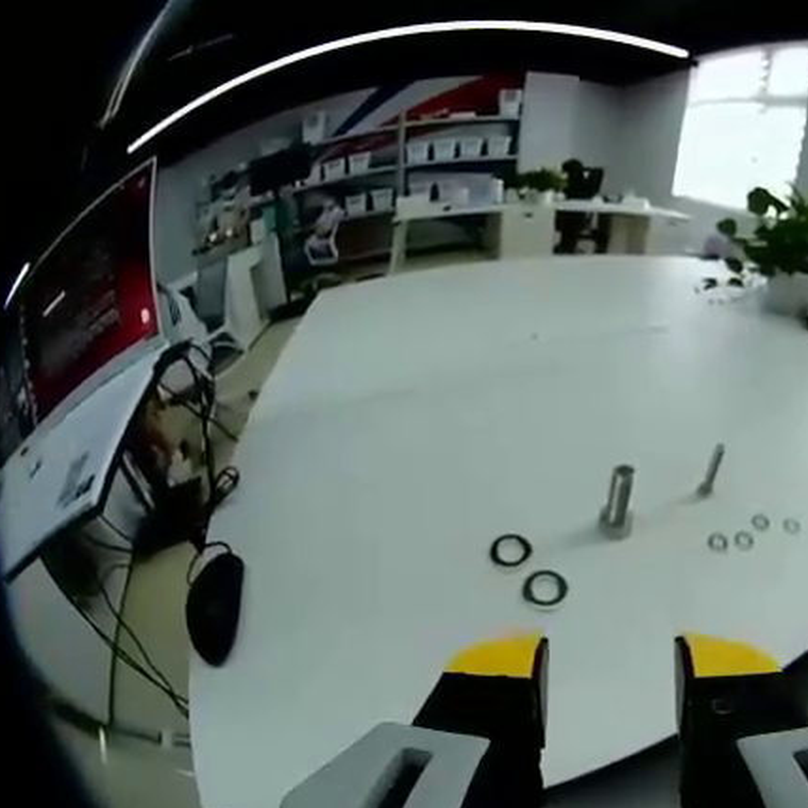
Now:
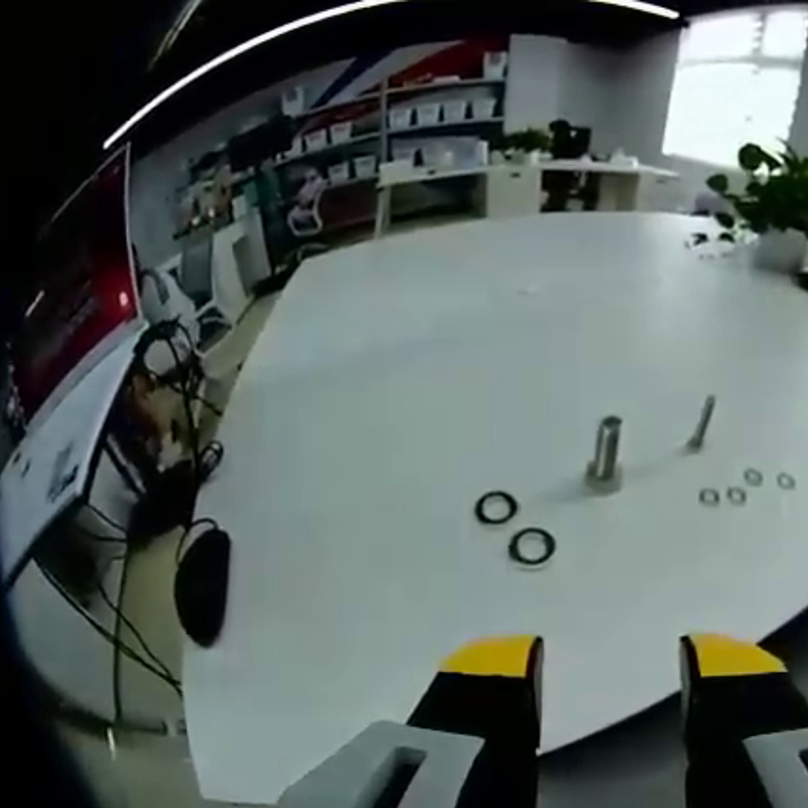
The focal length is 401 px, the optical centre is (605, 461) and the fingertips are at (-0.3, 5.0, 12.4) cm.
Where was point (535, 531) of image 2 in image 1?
[548, 574]
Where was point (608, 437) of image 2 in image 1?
[621, 484]
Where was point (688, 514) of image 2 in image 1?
[696, 559]
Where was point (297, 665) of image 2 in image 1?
[305, 687]
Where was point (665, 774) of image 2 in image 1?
[667, 805]
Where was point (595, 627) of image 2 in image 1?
[604, 666]
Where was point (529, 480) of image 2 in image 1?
[543, 524]
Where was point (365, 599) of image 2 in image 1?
[377, 630]
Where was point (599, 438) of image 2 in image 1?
[611, 486]
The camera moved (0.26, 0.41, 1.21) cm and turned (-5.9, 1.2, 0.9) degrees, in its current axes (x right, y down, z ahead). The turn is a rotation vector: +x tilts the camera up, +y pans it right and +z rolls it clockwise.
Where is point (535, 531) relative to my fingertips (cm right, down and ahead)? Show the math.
Same point in image 1: (548, 574)
Lens distortion: small
With the camera's turn undone = (548, 574) rotated by (5.9, -1.2, -0.9) degrees = (542, 532)
Shift in x = 542 - 535 = 7 px, too small to triangulate
Depth by eye ≈ 30.6 cm
Right of the camera ≈ -5.4 cm
Down from the camera ≈ 5.5 cm
Offset = (right, down, depth) - fingertips = (-5.4, 5.5, 30.6) - (-0.3, 5.0, 12.4) = (-5.1, 0.5, 18.2) cm
Between the fingers? no
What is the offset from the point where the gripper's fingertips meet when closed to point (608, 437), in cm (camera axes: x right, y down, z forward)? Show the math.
Same point in image 1: (621, 484)
Lens distortion: small
With the camera's turn undone = (621, 484) rotated by (5.9, -1.2, -0.9) degrees = (613, 442)
Shift in x = 613 - 608 = 5 px, too small to triangulate
Depth by eye ≈ 30.2 cm
Right of the camera = (x - centre x) × depth / focal length = (608 - 605) × 30.2 / 401 = 0.2 cm
Down from the camera = (y - centre y) × depth / focal length = (437 - 461) × 30.2 / 401 = -1.8 cm
Offset = (right, down, depth) - fingertips = (0.2, -1.8, 30.2) - (-0.3, 5.0, 12.4) = (0.5, -6.8, 17.8) cm
Between the fingers? no
